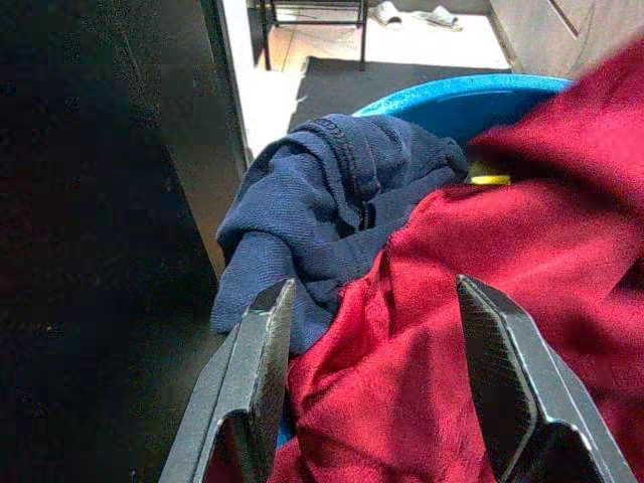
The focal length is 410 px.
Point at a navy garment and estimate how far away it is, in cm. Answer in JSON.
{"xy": [325, 195], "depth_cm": 20.1}
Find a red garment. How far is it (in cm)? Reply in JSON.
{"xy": [380, 397], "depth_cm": 12.7}
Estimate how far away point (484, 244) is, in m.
0.188
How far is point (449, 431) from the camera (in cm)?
12.3
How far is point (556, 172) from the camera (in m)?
0.175
